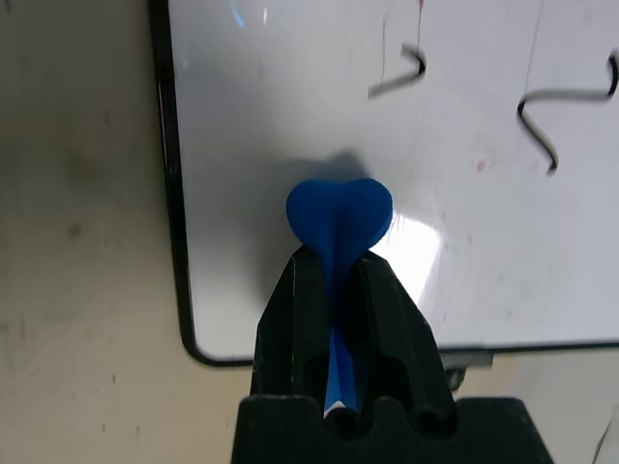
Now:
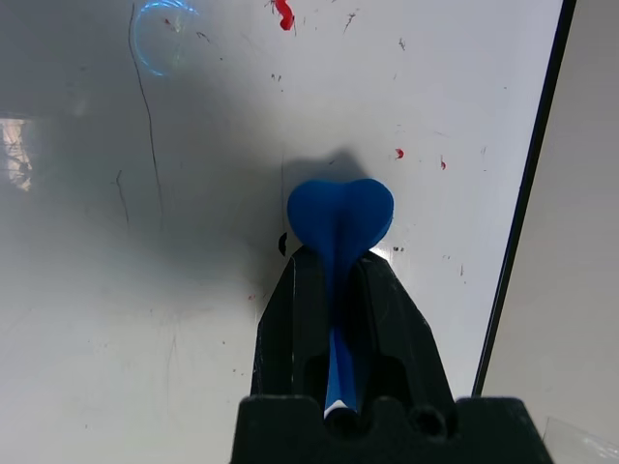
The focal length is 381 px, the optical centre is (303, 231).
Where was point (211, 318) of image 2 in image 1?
[416, 192]
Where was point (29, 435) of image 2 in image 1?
[230, 303]
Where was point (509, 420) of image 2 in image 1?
on the gripper
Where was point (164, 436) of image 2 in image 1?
hidden
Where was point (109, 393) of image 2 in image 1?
hidden
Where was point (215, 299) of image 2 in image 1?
[423, 171]
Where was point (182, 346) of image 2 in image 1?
hidden
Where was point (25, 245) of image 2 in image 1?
[254, 95]
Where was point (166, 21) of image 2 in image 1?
out of view
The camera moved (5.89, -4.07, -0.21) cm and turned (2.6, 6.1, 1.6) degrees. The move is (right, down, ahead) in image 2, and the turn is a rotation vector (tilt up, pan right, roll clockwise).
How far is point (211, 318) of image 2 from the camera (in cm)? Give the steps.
Match in image 1: (416, 192)
Lens distortion: small
Corrected for the turn = (416, 192) rotated by (-2.6, -6.1, -1.6) degrees = (372, 208)
Shift in x = 372 - 211 = 161 px
Pixels from centre = 372 - 303 = 69 px
Depth = (focal length * move right - pixels from centre * move ahead) / shift = (381 * 5.89 - 69 * (-0.21)) / 161 = (2244.09 - (-14.49)) / 161 = 2258.58 / 161 = 14.0 cm
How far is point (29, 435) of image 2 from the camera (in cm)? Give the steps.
Match in image 1: (230, 303)
Lens distortion: small
Corrected for the turn = (230, 303) rotated by (-2.6, -6.1, -1.6) degrees = (188, 326)
Shift in x = 188 - 29 = 159 px
Pixels from centre = 188 - 303 = -115 px
Depth = (focal length * move right - pixels from centre * move ahead) / shift = (381 * 5.89 - (-115) * (-0.21)) / 159 = (2244.09 - 24.15) / 159 = 2219.94 / 159 = 14.0 cm
